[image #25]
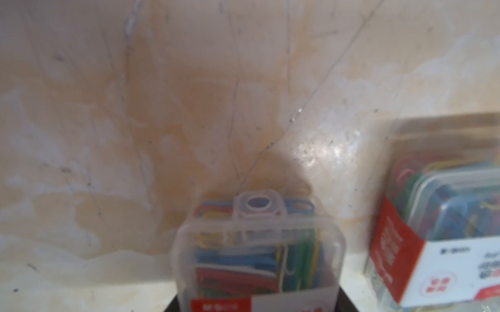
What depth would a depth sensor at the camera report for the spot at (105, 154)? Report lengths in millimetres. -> 75
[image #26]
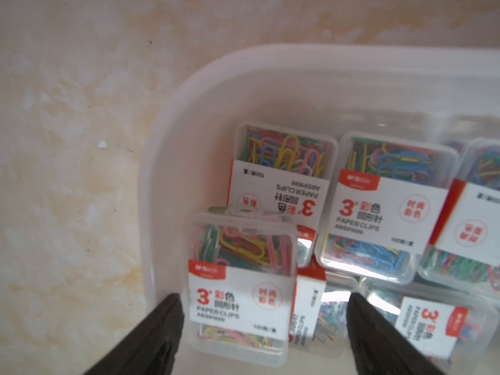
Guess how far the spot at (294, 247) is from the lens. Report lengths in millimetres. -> 94
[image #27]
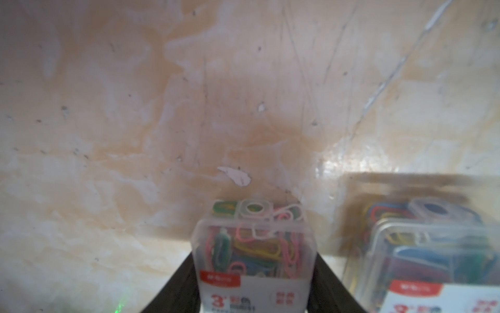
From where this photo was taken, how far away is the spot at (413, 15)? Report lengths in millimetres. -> 57
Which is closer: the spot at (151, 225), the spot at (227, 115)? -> spot at (227, 115)
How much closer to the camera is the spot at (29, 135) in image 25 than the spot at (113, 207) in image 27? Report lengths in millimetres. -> 30
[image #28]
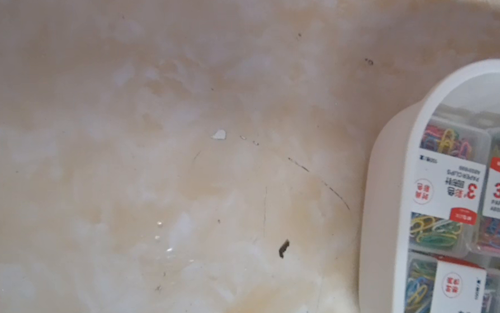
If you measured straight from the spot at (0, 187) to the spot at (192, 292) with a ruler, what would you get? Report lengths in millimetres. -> 107
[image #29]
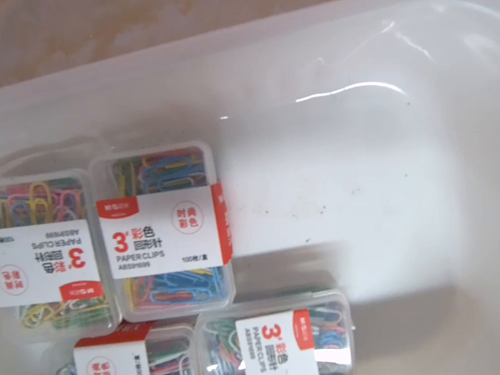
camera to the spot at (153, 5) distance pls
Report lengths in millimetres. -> 164
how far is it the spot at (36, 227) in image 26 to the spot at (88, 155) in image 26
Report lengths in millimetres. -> 83
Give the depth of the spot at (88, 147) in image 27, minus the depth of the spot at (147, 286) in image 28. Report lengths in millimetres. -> -116
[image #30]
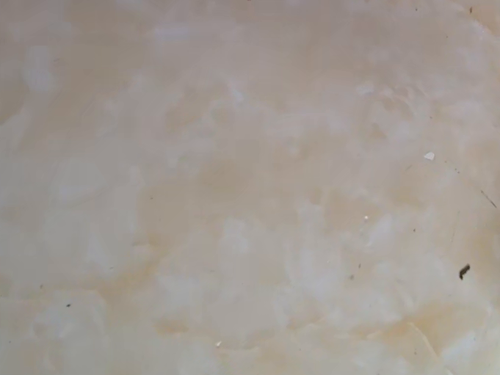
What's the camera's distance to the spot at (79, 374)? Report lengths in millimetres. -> 289
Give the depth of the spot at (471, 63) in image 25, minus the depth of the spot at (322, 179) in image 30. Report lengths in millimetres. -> -222
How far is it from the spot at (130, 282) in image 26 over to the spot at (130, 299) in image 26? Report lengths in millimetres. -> 16
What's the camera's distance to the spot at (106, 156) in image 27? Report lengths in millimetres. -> 88
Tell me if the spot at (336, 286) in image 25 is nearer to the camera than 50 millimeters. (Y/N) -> N
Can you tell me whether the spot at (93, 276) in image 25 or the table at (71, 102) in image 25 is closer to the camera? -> table at (71, 102) in image 25
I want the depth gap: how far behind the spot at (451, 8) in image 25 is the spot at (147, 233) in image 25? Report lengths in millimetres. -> 23
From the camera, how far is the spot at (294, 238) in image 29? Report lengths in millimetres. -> 169
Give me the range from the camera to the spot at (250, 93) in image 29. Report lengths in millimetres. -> 163
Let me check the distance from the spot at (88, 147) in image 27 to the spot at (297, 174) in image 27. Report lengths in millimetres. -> 103
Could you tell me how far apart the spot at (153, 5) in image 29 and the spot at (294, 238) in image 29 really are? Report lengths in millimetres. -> 118
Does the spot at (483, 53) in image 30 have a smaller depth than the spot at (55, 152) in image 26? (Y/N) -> N
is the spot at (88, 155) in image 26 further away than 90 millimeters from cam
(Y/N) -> Y
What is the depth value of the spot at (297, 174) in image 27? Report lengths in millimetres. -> 82
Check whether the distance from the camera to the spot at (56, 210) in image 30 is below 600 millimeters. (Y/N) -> Y
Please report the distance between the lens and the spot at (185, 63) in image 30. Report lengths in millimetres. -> 300
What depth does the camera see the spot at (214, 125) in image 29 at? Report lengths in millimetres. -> 166
